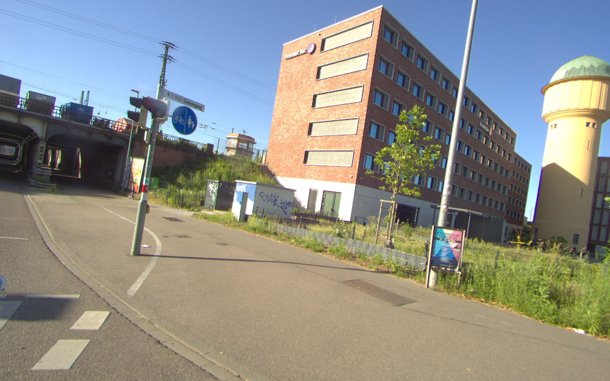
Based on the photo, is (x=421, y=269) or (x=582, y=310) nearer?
(x=582, y=310)

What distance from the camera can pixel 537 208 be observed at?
2560 inches

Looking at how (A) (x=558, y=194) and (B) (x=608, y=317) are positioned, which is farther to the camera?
(A) (x=558, y=194)

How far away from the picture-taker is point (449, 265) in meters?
6.56

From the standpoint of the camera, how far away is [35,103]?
26.2 m

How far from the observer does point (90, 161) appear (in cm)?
4390

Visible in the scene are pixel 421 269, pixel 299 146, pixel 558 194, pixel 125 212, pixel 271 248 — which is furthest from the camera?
pixel 558 194

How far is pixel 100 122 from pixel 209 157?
10955 millimetres

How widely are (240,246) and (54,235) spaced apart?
437 centimetres

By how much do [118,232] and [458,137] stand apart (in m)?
9.00

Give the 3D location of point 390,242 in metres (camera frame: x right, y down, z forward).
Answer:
(2.85, 1.67, 10.56)

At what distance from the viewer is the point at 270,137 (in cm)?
4012

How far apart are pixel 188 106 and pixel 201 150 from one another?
3049 centimetres

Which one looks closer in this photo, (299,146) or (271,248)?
(271,248)

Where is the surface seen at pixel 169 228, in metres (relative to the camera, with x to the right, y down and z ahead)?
(-4.51, 1.22, 10.52)

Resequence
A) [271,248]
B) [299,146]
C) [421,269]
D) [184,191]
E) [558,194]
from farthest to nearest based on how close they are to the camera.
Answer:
[558,194] > [299,146] > [184,191] > [271,248] > [421,269]

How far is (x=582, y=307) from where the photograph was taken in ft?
17.3

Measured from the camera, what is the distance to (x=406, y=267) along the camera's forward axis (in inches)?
328

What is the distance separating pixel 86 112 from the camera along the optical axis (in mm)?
29665

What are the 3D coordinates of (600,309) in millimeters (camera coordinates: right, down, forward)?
(4684, 1822, 5004)

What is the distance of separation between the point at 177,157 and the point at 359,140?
19.2m

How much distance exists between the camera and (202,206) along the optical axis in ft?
72.4

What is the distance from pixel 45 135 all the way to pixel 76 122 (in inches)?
97.1
